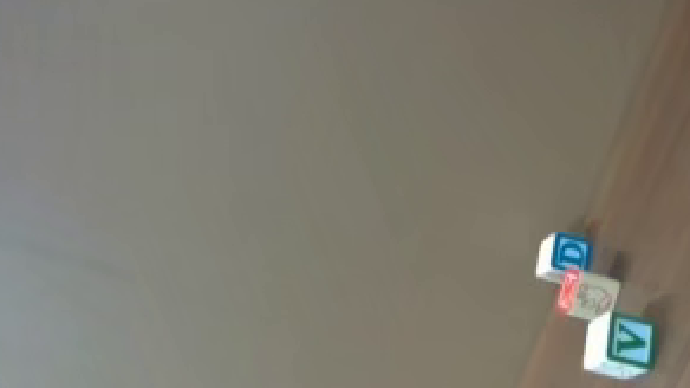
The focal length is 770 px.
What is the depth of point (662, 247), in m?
0.455
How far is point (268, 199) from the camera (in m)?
0.583
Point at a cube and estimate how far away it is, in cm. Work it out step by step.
Location: (617, 334)
Opposite edges: (587, 340), (653, 351)
Apparent span = sqrt((653 - 587)**2 + (351 - 340)**2) = 67 px
Physical span ~ 3.7 cm
Depth = focal length * physical span / apparent span = 770 * 3.7 / 67 = 42.5 cm
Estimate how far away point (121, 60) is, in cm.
53.4
